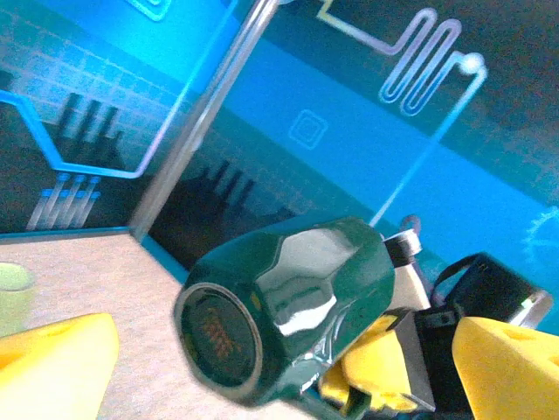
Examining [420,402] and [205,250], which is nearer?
[420,402]

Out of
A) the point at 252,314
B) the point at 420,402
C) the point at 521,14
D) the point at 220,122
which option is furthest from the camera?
the point at 220,122

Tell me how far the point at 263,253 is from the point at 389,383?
0.380ft

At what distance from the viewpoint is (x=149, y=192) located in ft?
2.987

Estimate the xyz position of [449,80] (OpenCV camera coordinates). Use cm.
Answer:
(34.1, -25.8, 67.7)

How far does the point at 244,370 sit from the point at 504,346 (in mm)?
93

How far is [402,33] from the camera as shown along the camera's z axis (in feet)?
2.322

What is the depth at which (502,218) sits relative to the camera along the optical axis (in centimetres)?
65.0

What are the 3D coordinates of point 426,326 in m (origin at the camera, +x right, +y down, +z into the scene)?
(0.105, 0.084, 0.242)

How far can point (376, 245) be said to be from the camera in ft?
0.599

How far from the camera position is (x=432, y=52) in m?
0.687

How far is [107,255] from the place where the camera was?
2.483 feet

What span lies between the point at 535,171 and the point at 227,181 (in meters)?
0.656

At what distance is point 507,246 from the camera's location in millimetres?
648

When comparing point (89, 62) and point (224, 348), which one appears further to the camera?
point (89, 62)

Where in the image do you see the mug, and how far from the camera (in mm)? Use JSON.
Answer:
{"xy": [297, 306], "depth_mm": 131}

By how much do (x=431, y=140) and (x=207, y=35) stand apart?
1.754 ft

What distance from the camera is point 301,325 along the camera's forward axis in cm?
13.0
